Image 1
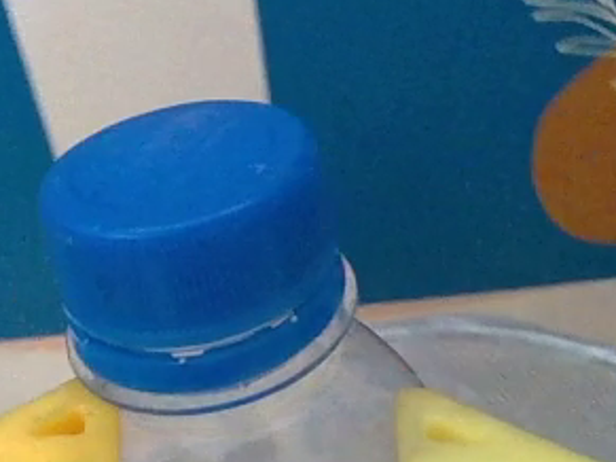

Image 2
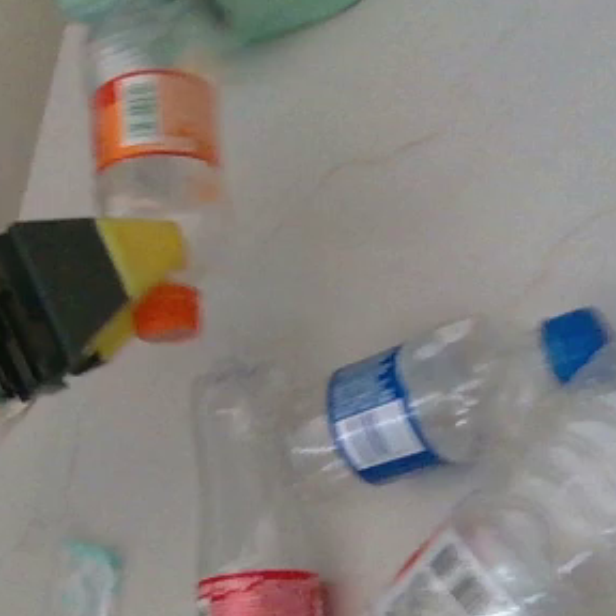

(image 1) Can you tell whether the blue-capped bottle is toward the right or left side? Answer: Left.
